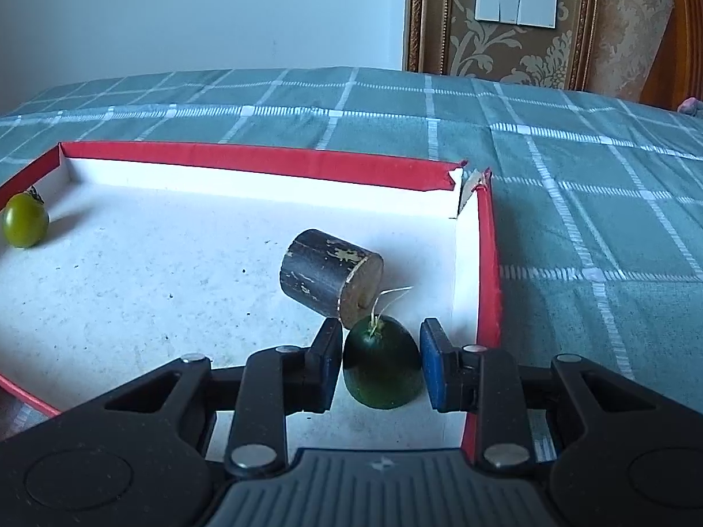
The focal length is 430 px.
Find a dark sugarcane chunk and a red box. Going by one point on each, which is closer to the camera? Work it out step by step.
Dark sugarcane chunk: at (331, 279), depth ≈ 16.9 cm
Red box: at (269, 162), depth ≈ 25.6 cm
Compare the depths: 16.9 < 25.6
Closer: dark sugarcane chunk
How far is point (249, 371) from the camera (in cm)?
8.3
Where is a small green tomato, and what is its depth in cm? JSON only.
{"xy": [25, 220], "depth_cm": 20.0}
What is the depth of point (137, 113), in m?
0.41
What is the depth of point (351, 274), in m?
0.17
